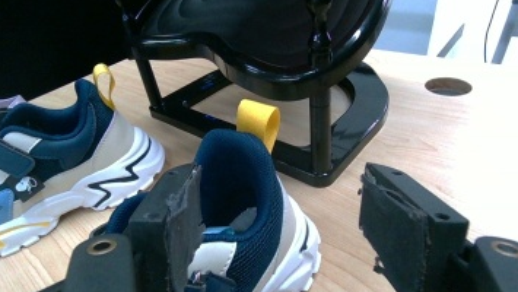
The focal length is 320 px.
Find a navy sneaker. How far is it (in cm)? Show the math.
Location: (62, 159)
Endpoints: (9, 109), (59, 218)
Size in pixels = √((59 − 9)² + (218 − 109)²) = 120 px
Physical size ≈ 10.2 cm
Distance from the camera = focal length × physical size ÷ size in pixels = 320 × 10.2 ÷ 120 = 27.2 cm
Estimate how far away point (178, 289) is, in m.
0.079
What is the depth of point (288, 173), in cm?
29.3
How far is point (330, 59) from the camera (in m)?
0.211
